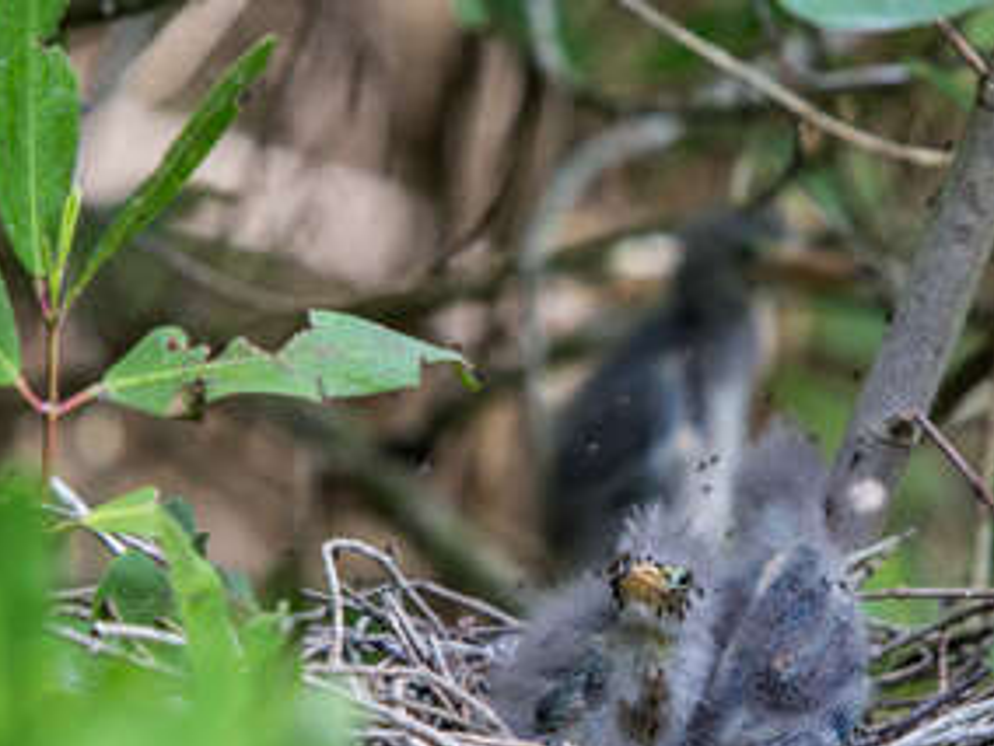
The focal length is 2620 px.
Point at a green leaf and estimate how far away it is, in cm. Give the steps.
Position in the image: (267, 373)
Opposite edges: (103, 380), (460, 355)
Apparent span = sqrt((460 - 103)^2 + (380 - 355)^2) = 358 px
Real span: about 10.9 cm
Depth = focal length * real span / apparent span = 2620 * 10.9 / 358 = 79.8 cm
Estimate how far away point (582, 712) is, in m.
1.051
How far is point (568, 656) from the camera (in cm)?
107.5
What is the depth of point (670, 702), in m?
1.074
